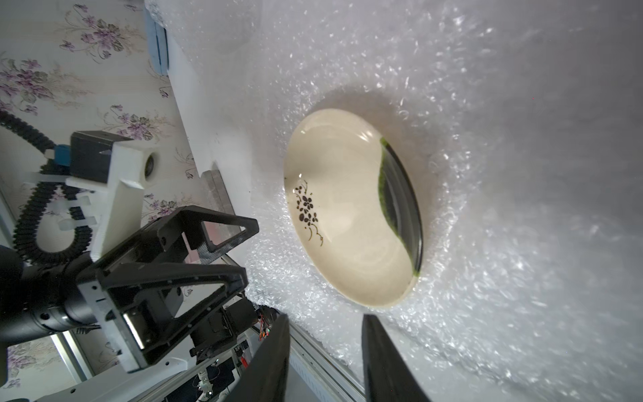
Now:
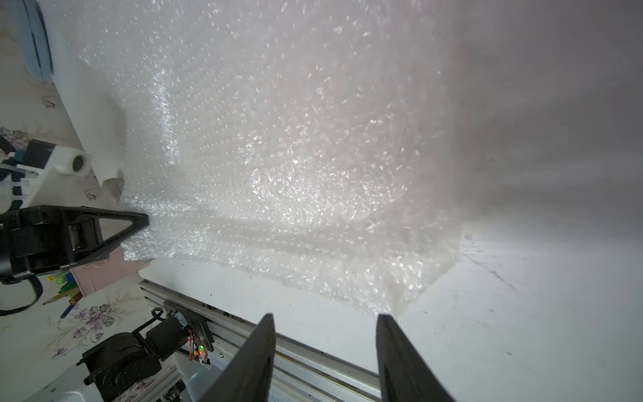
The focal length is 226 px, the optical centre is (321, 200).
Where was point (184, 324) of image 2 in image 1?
[256, 307]
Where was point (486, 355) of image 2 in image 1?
out of view
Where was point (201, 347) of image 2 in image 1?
[268, 330]
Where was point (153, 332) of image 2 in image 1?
[232, 308]
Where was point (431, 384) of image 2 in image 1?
on the gripper
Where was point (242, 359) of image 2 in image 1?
on the gripper
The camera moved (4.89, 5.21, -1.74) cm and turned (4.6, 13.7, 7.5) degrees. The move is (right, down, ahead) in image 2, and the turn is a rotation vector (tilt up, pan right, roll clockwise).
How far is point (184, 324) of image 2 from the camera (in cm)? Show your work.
In image 1: (256, 307)
Lens distortion: small, but non-square pixels can throw off triangulation
Estimated depth ≈ 45.1 cm
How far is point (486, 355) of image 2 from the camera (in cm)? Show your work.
In image 1: out of view, so can't triangulate
Estimated depth ≈ 14.3 cm
